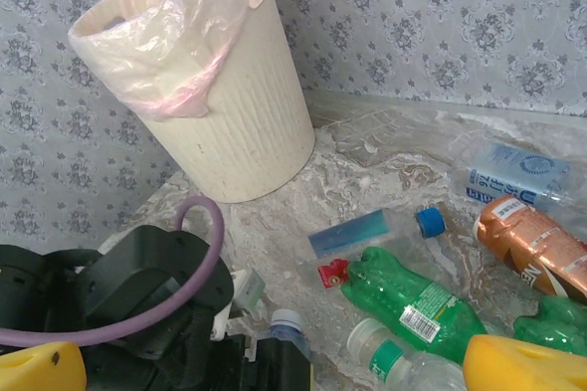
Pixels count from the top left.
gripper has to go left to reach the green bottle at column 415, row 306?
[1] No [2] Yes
1
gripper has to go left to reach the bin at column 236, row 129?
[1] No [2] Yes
2
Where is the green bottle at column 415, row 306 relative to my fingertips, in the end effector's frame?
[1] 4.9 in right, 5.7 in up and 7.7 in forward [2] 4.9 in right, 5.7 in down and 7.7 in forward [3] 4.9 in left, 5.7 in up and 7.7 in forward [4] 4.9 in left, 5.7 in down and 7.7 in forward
2
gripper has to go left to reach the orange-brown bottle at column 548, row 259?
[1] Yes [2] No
2
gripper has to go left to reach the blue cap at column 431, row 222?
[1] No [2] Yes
1
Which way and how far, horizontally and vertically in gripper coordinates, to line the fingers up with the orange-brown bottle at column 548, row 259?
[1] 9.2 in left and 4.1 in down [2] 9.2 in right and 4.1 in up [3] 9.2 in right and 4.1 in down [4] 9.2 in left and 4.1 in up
3
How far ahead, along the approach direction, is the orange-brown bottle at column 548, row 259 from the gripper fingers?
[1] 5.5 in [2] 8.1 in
2
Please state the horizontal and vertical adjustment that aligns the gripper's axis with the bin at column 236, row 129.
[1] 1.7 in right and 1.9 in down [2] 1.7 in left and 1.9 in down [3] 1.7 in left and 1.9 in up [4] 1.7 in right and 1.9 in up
2
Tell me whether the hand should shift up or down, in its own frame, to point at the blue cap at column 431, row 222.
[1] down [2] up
1
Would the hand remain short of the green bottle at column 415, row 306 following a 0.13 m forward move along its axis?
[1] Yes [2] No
1
